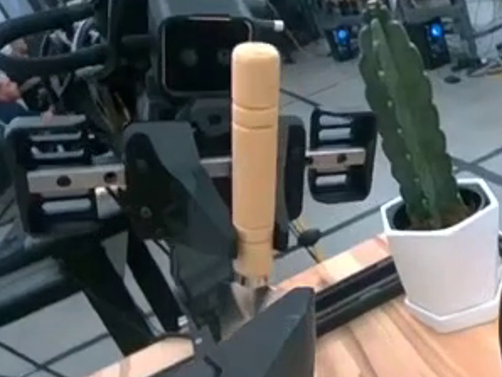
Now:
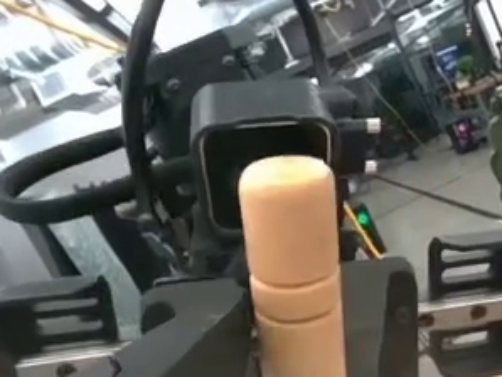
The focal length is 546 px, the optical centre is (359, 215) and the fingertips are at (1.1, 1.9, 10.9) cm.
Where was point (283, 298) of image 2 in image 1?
[252, 115]
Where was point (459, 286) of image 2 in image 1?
[329, 142]
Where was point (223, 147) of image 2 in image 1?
[176, 32]
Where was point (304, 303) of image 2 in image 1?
[262, 119]
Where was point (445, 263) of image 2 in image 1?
[321, 125]
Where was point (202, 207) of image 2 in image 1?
[158, 75]
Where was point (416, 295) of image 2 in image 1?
[305, 142]
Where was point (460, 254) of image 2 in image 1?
[332, 120]
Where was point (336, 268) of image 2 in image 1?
[276, 104]
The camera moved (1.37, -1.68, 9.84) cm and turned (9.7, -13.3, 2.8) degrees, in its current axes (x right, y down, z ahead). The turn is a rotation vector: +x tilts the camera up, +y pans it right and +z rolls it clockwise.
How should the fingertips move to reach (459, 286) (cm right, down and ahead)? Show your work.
Same point in image 1: (329, 142)
Lens distortion: small
With the camera's turn undone = (329, 142) rotated by (-9.7, 13.3, -2.8) degrees = (455, 233)
Shift in y = 233 - 286 = -53 px
Pixels from centre = 233 - 215 = 18 px
Depth = (focal length × move down - pixels from centre × move ahead) / shift = (546 × (-1.68) - 18 × 9.84) / (-53) = (-917.28 - 177.12) / (-53) = -1094.4 / (-53) = 20.6 cm
Right of the camera = (x - centre x) × depth / focal length = (459 - 359) × 20.6 / 546 = 3.8 cm
Down from the camera = (y - centre y) × depth / focal length = (286 - 215) × 20.6 / 546 = 2.7 cm
From the fingertips = (right, down, depth) - fingertips = (3.8, 2.7, 20.6) - (1.1, 1.9, 10.9) = (2.7, 0.8, 9.7) cm
Would the fingertips close on that exact spot? no
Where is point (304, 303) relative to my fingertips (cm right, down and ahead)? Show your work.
Same point in image 1: (262, 119)
Lens distortion: small
With the camera's turn undone = (262, 119) rotated by (-9.7, 13.3, -2.8) degrees = (388, 215)
Shift in y = 215 - 303 = -88 px
Pixels from centre = 215 - 215 = 0 px
Depth = (focal length × move down - pixels from centre × move ahead) / shift = (546 × (-1.68) - 0 × 9.84) / (-88) = (-917.28 - 0) / (-88) = -917.28 / (-88) = 10.4 cm
Right of the camera = (x - centre x) × depth / focal length = (304 - 359) × 10.4 / 546 = -1.0 cm
Down from the camera = (y - centre y) × depth / focal length = (303 - 215) × 10.4 / 546 = 1.7 cm
From the fingertips = (right, down, depth) - fingertips = (-1.0, 1.7, 10.4) - (1.1, 1.9, 10.9) = (-2.1, -0.2, -0.5) cm
Would the fingertips close on that exact spot? maybe
